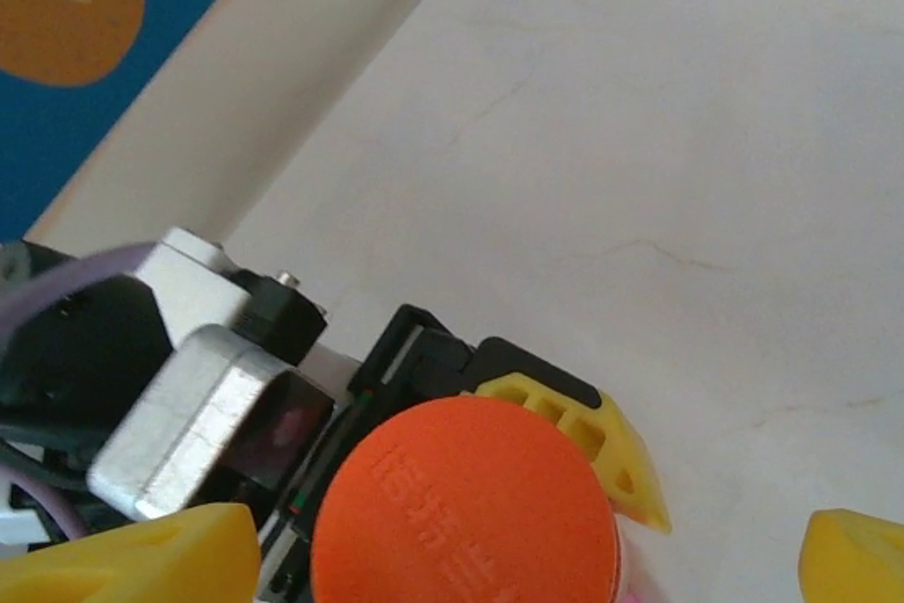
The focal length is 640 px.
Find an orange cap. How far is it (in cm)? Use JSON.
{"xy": [466, 548], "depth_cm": 9.9}
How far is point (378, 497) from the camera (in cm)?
10.5
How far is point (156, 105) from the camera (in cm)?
64.7
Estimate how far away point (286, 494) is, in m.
0.180
